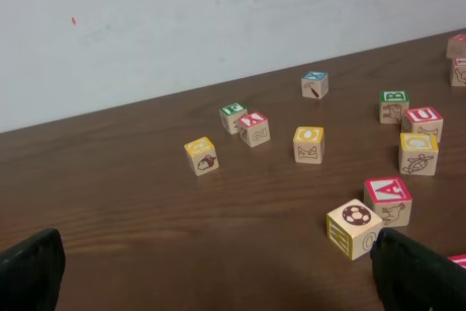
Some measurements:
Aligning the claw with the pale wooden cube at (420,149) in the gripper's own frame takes 0.194 m right and 0.078 m down.
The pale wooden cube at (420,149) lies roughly 0.288 m from the fingertips.
